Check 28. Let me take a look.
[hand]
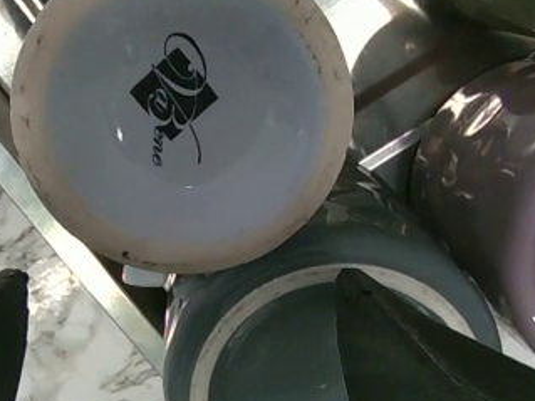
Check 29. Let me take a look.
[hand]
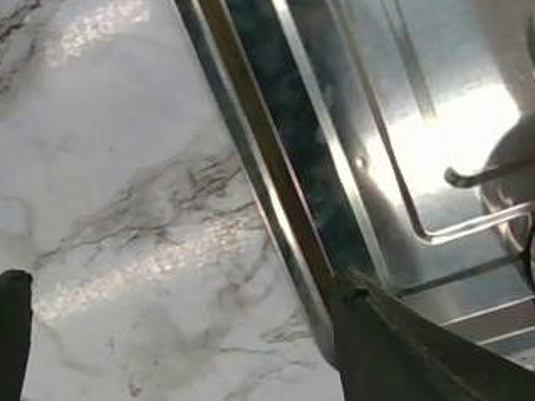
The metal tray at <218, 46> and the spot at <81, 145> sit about eight centimetres from each other.
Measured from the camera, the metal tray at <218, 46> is thirty centimetres away.
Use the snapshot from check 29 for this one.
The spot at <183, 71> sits thirty-one centimetres from the camera.
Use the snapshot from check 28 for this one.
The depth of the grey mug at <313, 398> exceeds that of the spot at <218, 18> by four centimetres.
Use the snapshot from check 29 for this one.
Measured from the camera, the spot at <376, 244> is thirty-three centimetres away.
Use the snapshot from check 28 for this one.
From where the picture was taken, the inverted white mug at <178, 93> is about thirteen centimetres away.
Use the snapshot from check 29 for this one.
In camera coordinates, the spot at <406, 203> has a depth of thirty-two centimetres.
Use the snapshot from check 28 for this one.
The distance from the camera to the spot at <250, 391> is sixteen centimetres.
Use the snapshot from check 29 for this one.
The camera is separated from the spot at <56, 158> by thirty-two centimetres.
